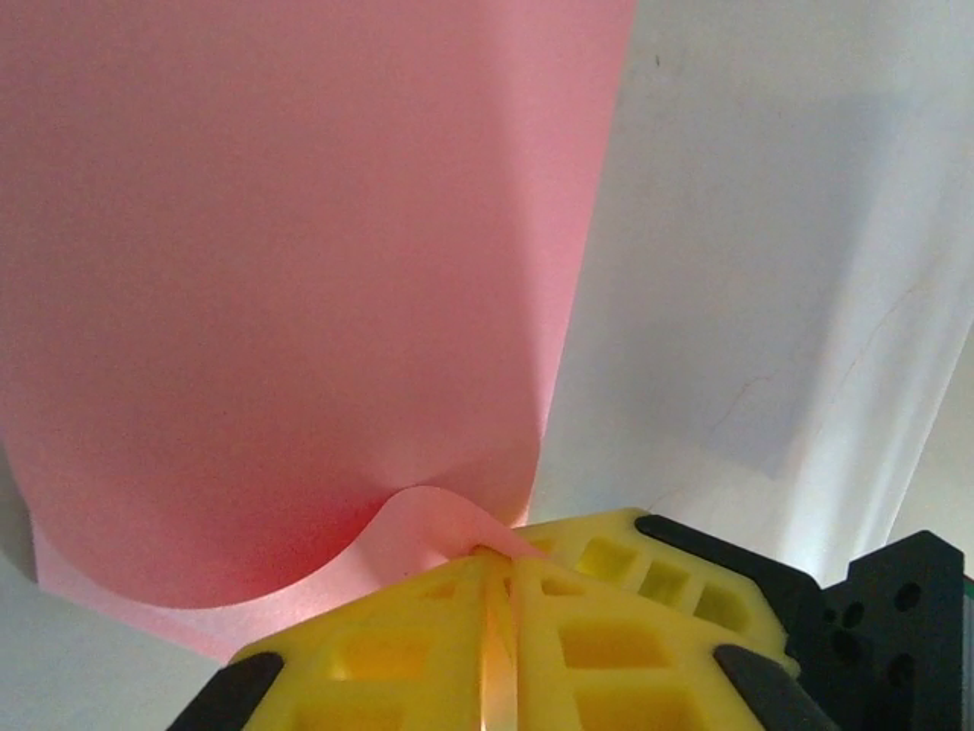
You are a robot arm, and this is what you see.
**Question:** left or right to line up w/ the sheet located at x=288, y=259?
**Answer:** Left

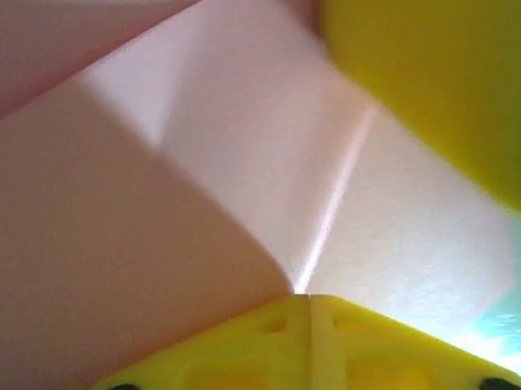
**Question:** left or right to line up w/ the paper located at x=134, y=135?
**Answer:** Left

